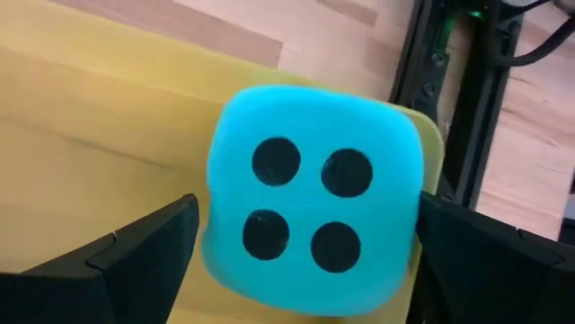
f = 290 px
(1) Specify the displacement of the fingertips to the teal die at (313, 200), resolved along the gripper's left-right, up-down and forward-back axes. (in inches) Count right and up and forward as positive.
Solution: 0.0, 0.2, 0.0
